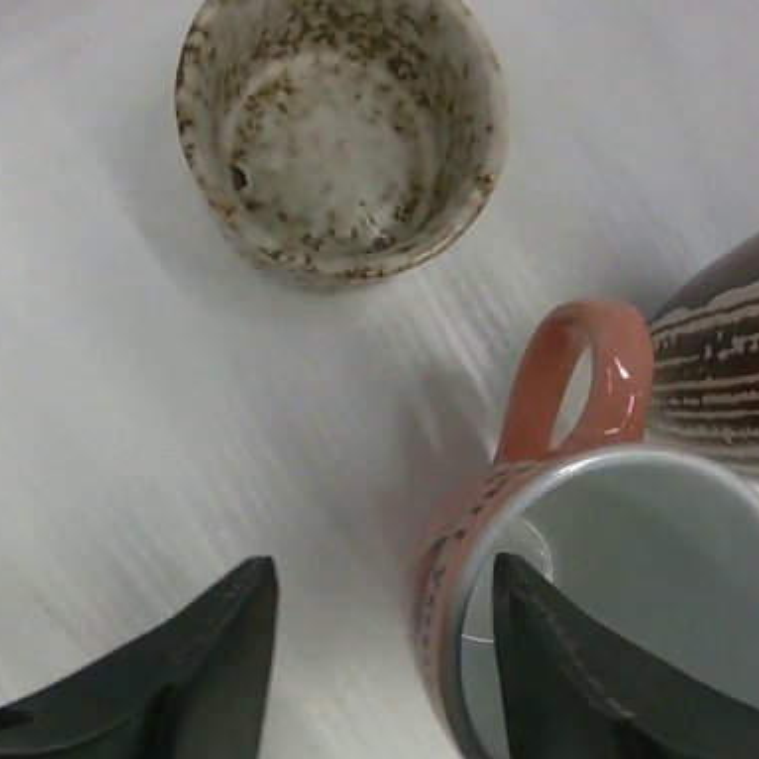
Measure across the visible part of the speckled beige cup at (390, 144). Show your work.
True size ≈ 7.1 cm
Edge pixels: (181, 144), (506, 144)
Size in pixels = 506 − 181 = 325 px
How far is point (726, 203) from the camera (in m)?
0.223
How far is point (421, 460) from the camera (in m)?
0.210
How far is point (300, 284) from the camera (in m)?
0.202
